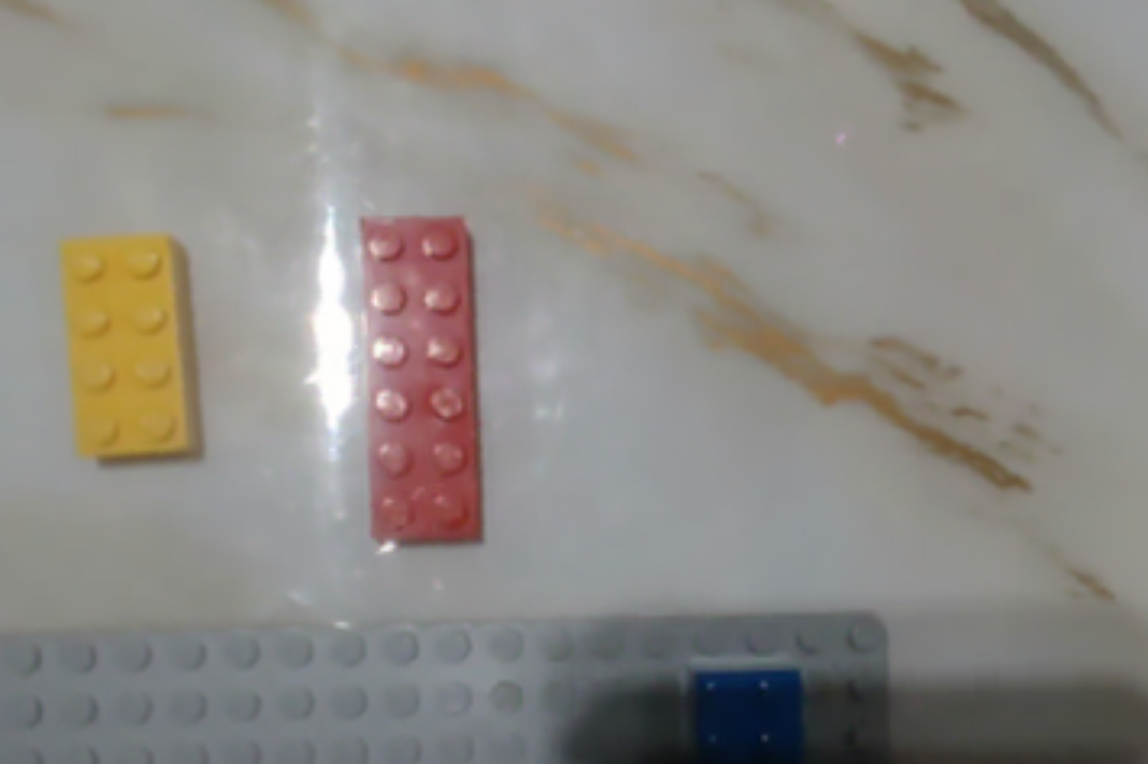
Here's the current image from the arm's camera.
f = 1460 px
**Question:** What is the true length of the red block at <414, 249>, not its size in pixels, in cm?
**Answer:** 4.8 cm

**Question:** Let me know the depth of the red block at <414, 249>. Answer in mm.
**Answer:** 220 mm

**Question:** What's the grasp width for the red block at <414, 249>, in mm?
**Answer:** 16 mm

